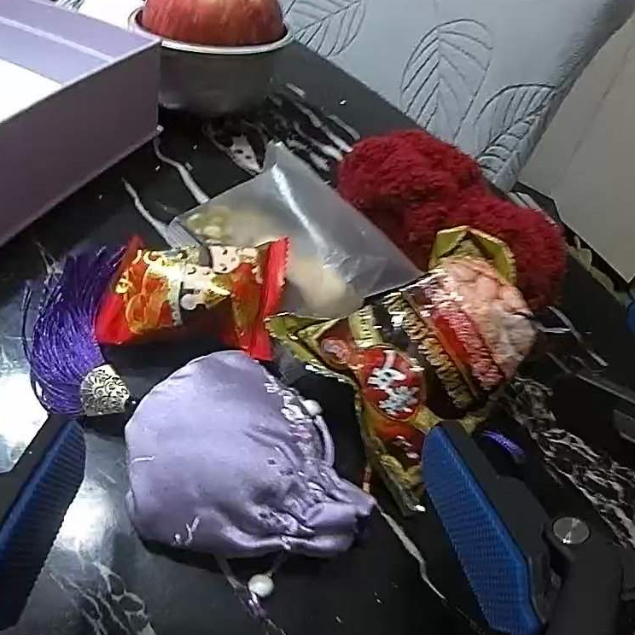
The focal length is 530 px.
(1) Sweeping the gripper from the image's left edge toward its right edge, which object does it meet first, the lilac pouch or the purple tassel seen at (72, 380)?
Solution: the purple tassel
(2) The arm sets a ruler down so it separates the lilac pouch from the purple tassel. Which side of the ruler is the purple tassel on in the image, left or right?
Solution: left
